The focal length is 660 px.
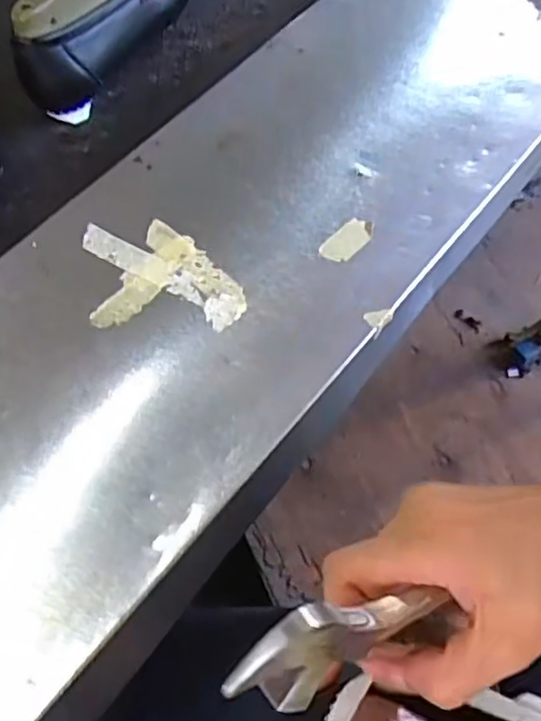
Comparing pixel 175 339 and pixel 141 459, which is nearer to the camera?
pixel 141 459

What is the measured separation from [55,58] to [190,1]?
16.6 centimetres

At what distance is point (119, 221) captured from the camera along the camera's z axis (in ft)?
1.411

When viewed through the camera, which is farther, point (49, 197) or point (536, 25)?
point (536, 25)

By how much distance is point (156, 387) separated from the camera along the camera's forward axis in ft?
1.204

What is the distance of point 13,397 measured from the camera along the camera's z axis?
36.8 cm

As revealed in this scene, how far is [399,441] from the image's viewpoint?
99.1 centimetres

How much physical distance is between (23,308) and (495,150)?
333 millimetres

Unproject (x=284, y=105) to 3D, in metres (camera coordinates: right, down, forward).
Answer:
(0.009, -0.188, 0.490)

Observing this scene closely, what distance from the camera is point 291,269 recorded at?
16.38 inches

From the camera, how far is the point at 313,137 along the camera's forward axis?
478 millimetres

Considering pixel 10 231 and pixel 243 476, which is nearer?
pixel 243 476

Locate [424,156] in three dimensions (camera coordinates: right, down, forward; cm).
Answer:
(10.4, -14.0, 46.2)

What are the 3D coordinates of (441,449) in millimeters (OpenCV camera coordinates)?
(245, 128, 977)

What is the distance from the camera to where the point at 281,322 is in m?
0.395

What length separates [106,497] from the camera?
336mm

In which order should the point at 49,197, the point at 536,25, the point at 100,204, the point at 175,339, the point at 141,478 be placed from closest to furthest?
the point at 141,478 < the point at 175,339 < the point at 100,204 < the point at 49,197 < the point at 536,25

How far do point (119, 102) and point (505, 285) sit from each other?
0.769 metres

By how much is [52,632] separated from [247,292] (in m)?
0.215

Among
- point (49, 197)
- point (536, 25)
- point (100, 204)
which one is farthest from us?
point (536, 25)

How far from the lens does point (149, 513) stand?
1.091ft

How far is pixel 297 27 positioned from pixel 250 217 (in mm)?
193

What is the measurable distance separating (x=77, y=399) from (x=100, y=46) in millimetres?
315
